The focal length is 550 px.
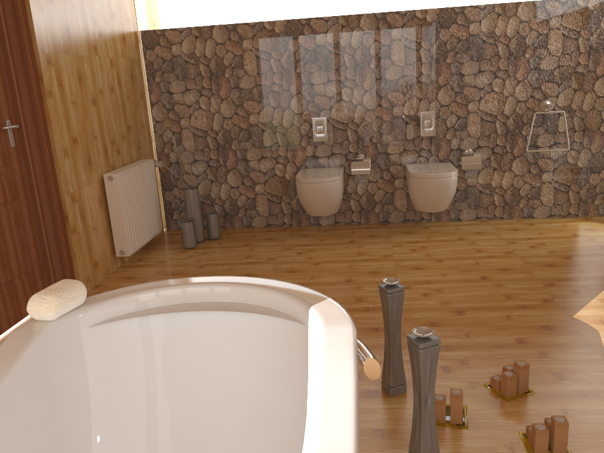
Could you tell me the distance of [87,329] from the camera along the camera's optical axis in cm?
150

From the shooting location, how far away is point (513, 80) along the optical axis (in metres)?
4.27

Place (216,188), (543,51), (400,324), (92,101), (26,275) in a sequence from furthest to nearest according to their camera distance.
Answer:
1. (216,188)
2. (543,51)
3. (92,101)
4. (26,275)
5. (400,324)

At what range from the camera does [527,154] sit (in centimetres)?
441

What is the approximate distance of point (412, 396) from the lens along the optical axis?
219 centimetres

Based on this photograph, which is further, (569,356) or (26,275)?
(26,275)

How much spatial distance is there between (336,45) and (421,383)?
3.28 m

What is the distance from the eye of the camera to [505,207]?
4543 mm

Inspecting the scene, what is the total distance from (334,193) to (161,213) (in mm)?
1650

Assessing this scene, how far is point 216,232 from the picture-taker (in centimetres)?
454

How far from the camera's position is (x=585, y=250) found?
372 cm

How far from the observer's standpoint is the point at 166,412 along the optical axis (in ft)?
5.33

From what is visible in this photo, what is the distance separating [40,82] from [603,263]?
360 cm

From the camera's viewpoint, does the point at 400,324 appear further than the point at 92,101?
No

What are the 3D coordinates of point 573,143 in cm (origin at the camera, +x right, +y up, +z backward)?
(217, 67, -434)

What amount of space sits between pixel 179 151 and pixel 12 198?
179 cm

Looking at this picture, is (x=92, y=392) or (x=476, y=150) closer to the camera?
(x=92, y=392)

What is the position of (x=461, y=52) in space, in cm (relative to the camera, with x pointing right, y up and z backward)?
(125, 136, -426)

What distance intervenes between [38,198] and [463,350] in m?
2.54

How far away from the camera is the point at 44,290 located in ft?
4.70

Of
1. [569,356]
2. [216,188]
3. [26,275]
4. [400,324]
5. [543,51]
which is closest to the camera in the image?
[400,324]

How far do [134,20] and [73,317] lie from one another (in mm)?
3619

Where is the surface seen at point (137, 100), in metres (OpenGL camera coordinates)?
(-1.34, 1.02, -4.45)
